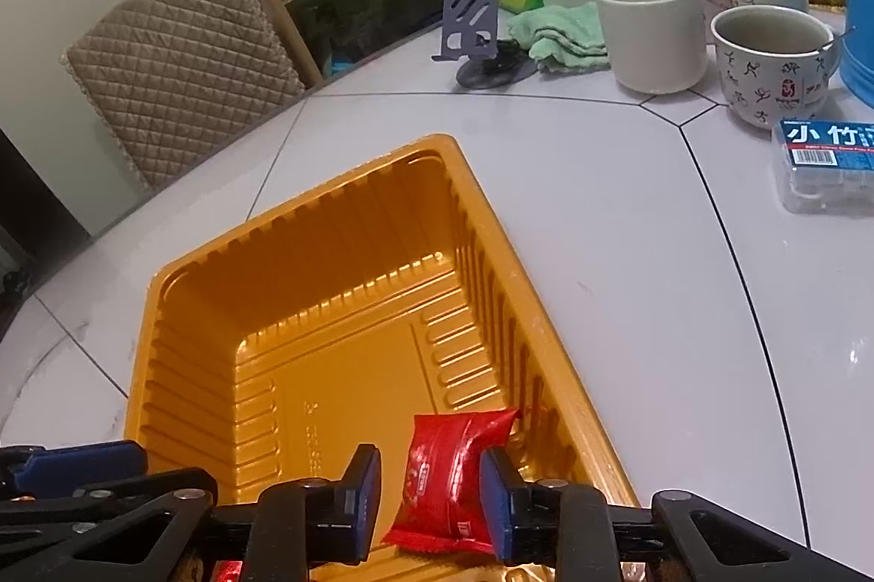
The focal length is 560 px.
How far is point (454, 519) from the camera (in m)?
0.22
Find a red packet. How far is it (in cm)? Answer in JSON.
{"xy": [440, 518], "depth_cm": 21.8}
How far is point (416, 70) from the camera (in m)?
0.55
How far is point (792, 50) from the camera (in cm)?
30.1
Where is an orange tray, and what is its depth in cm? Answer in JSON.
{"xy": [378, 298], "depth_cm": 34.6}
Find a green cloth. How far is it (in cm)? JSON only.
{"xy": [565, 39], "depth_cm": 42.7}
